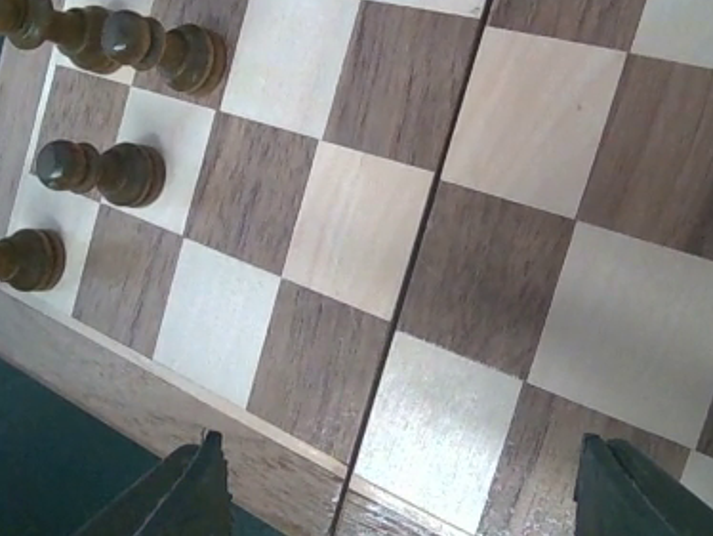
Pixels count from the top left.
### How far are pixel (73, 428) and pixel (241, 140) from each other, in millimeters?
Estimated: 115 mm.

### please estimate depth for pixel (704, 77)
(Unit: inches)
About 4.7 in from the camera.

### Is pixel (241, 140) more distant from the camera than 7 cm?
Yes

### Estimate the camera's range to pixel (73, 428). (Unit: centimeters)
Looks like 23.0 cm.

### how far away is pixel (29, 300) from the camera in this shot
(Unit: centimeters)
Estimated at 20.3 cm.

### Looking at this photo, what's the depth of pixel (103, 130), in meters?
Roughly 0.190 m.

